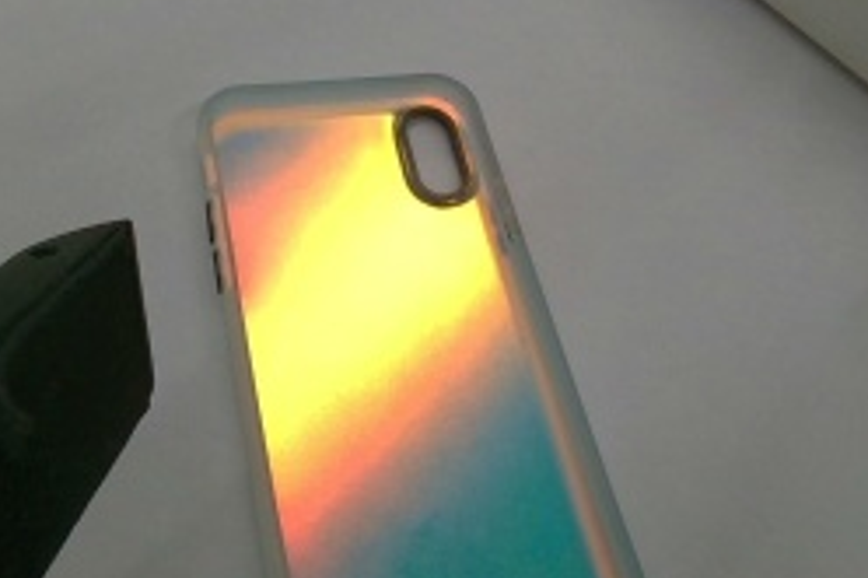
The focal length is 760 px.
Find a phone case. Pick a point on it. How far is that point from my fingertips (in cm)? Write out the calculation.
Where the fingertips would meet: at (502, 252), depth ≈ 11.2 cm
Phone case: at (446, 544), depth ≈ 15.9 cm
Forward = object depth - fingertip depth = 15.9 - 11.2 = 4.7 cm
Right of the fingertips ≈ -0.7 cm
Down from the fingertips ≈ 6.2 cm
Distance = sqrt(forward^2 + right^2 + down^2) = sqrt(4.7^2 + (-0.7)^2 + 6.2^2) = 7.8 cm
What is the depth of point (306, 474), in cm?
15.9
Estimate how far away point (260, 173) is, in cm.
19.3
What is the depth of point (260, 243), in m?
0.183
